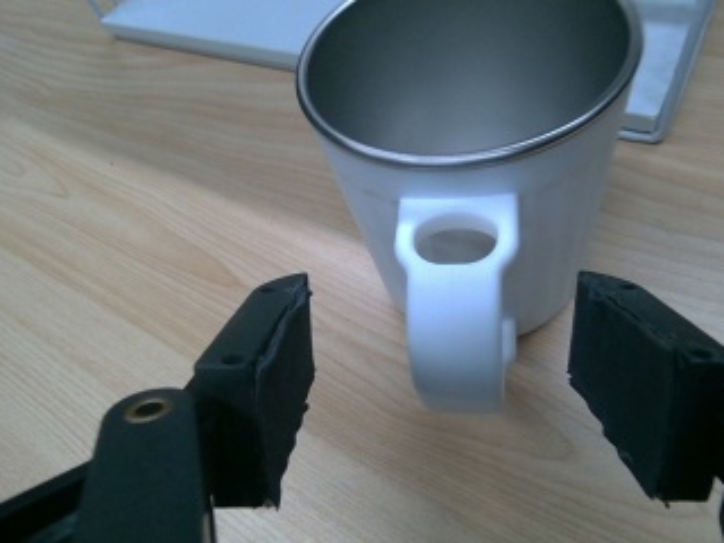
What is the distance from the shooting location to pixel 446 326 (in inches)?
3.88

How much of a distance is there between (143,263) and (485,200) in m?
0.198

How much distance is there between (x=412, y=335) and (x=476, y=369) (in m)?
0.015

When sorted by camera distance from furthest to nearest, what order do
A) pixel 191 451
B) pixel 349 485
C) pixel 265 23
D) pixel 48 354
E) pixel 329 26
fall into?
pixel 265 23, pixel 48 354, pixel 349 485, pixel 329 26, pixel 191 451

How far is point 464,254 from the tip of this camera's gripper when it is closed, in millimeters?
21

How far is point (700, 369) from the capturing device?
6.3 cm

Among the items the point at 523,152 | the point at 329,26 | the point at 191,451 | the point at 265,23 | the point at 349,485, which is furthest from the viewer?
the point at 265,23

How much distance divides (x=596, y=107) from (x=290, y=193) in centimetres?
17.6

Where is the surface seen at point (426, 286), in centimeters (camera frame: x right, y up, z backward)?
(1.3, -0.3, -10.1)

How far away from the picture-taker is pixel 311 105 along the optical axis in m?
0.124

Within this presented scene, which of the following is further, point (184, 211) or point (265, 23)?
point (265, 23)

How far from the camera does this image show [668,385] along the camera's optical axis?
0.218 feet

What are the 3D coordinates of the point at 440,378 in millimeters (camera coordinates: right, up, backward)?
(17, -23, -103)

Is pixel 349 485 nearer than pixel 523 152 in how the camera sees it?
No

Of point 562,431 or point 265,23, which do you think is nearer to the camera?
point 562,431

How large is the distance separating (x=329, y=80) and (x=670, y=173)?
157 millimetres

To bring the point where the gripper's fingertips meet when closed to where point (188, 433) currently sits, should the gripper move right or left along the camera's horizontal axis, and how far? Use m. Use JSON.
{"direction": "left", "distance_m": 0.039}

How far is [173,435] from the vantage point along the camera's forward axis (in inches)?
2.38

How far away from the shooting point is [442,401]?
4.27 inches

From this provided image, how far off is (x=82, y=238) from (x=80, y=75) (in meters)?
0.167

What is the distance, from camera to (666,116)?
0.658 feet

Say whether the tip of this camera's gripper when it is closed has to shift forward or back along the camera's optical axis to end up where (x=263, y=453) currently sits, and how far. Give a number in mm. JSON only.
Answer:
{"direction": "back", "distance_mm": 40}

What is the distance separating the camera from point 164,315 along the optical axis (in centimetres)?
23.1

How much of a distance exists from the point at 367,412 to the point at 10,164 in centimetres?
29.4

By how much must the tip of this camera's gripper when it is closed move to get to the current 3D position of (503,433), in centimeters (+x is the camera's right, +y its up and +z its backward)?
(3.1, -4.9, -5.4)

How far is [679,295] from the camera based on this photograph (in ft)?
0.571

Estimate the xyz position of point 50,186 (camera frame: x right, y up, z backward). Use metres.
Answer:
(-0.184, 0.050, -0.306)
